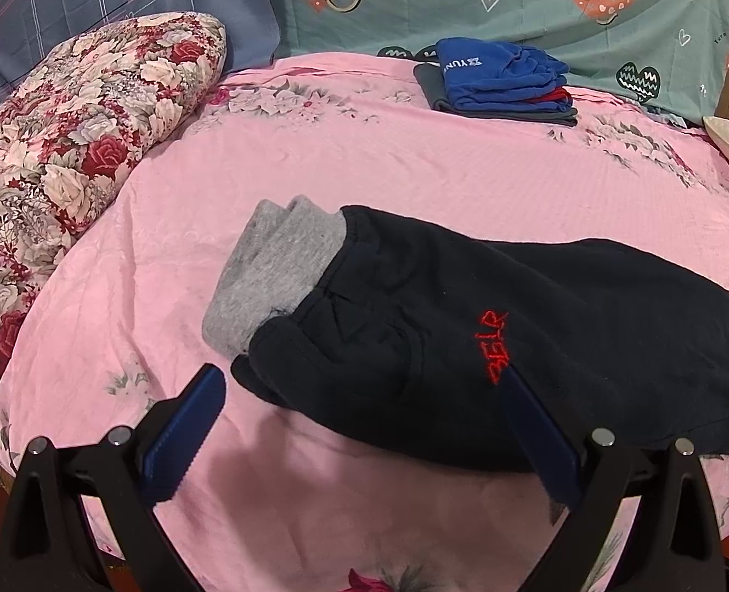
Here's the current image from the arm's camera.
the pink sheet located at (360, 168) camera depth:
32.7 cm.
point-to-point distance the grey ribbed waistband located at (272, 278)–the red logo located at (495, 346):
11.9 cm.
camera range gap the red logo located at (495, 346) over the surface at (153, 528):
12.0 cm.
